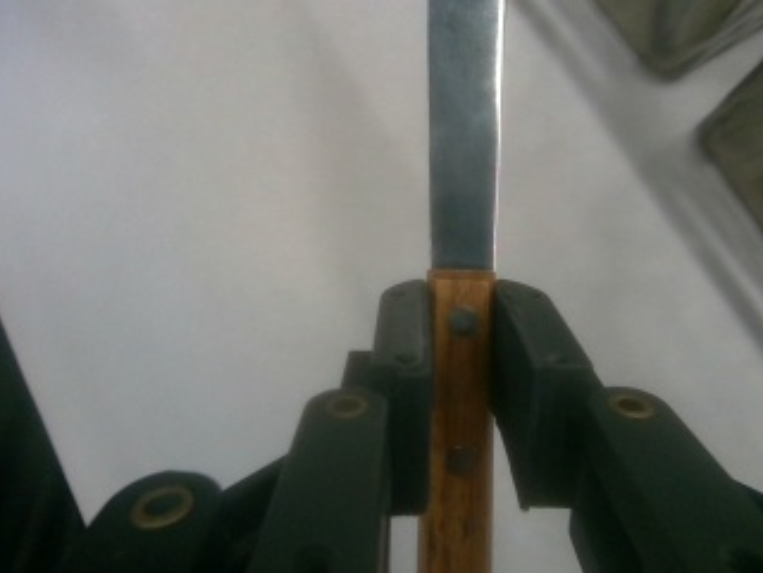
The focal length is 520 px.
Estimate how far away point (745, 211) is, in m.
0.181
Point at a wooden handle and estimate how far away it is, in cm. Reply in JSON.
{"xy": [454, 528], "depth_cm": 8.7}
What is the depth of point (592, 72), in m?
0.194
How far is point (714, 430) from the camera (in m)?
0.166
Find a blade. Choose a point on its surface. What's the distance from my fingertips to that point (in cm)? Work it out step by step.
Where the fingertips would meet: at (455, 317), depth ≈ 11.2 cm
Blade: at (458, 146), depth ≈ 8.5 cm
Ahead = object depth - fingertip depth = 8.5 - 11.2 = -2.7 cm
Right of the fingertips ≈ -0.1 cm
Down from the fingertips ≈ -3.0 cm
Straight-line distance = sqrt(ahead^2 + right^2 + down^2) = sqrt((-2.7)^2 + (-0.1)^2 + (-3.0)^2) = 4.0 cm
